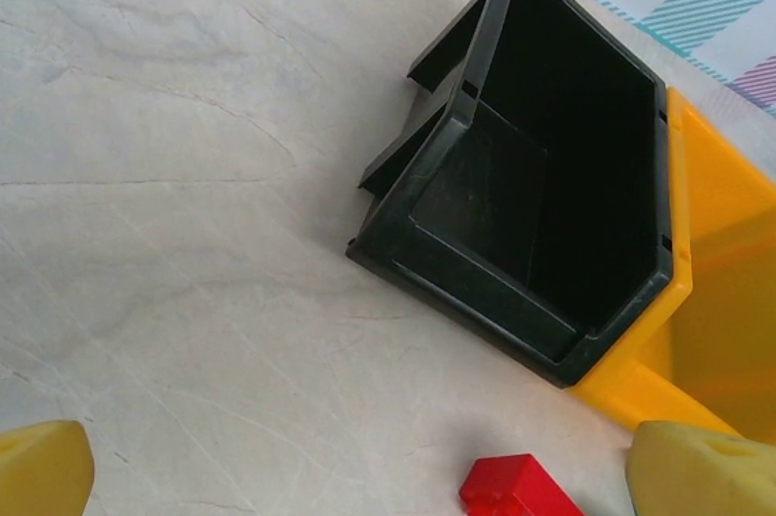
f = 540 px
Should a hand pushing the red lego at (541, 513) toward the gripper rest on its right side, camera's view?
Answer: Yes
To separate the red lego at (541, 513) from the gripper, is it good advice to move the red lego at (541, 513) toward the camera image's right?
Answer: Yes
